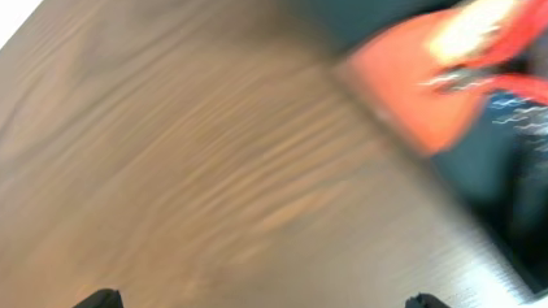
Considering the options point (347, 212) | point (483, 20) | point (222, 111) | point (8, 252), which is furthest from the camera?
point (8, 252)

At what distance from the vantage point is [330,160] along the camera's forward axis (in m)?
0.35

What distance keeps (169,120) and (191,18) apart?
0.10 metres

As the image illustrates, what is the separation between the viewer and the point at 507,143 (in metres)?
0.30

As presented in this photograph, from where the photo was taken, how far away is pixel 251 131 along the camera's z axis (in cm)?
37.0

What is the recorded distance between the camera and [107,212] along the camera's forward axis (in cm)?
42.2

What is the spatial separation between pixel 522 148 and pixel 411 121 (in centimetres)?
7.8

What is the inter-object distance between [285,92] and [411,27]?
110 mm

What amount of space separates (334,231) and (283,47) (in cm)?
16.0

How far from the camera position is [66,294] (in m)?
0.44

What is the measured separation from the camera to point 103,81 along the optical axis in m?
0.42

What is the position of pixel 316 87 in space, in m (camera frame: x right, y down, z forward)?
(0.035, -0.054, 0.350)

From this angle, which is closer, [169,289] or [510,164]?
[510,164]

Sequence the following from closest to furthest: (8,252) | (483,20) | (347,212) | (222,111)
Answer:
(483,20) → (347,212) → (222,111) → (8,252)

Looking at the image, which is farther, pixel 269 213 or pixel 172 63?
pixel 172 63

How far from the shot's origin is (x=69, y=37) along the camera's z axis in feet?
1.43

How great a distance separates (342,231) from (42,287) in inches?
13.37

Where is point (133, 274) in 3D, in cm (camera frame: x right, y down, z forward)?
(-14.0, 12.0, 41.1)

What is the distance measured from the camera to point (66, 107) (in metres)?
0.44

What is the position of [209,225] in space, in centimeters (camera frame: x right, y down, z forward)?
(-5.9, 6.5, 38.3)

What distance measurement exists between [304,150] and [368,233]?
0.278 ft

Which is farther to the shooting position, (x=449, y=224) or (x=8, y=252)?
(x=8, y=252)

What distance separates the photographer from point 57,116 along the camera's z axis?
1.455 feet
